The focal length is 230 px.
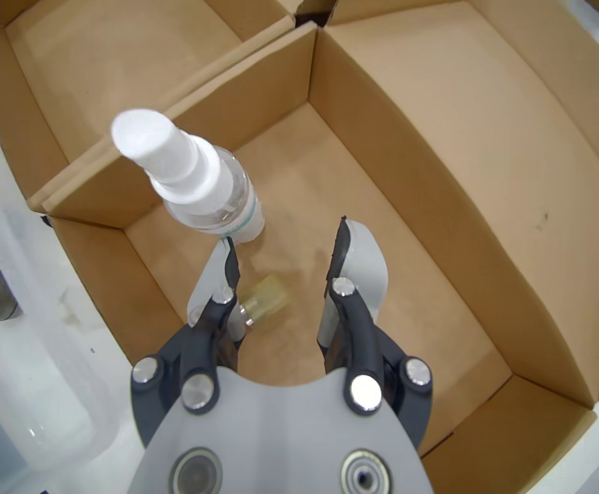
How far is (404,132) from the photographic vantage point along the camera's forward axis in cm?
13.8

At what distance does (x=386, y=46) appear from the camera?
0.475 feet

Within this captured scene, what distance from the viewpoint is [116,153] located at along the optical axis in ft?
0.433

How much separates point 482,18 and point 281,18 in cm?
21.4

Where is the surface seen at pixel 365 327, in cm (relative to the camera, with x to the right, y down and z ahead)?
(2.5, 3.0, 7.4)

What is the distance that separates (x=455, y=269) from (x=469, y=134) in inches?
3.93

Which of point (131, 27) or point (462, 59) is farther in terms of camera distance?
point (131, 27)

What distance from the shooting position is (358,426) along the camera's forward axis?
51 millimetres

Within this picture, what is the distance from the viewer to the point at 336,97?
168 millimetres

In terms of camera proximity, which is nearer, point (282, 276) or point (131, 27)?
point (282, 276)

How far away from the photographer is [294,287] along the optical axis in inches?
7.34

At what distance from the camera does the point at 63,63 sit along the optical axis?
0.208 m

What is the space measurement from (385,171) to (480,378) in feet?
0.642

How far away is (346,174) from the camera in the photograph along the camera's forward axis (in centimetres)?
19.6

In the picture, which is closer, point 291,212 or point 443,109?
point 443,109

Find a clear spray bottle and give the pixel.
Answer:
[206,186]

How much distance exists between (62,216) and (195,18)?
227 mm

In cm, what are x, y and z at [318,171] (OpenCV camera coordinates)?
(2.4, -5.8, 19.6)
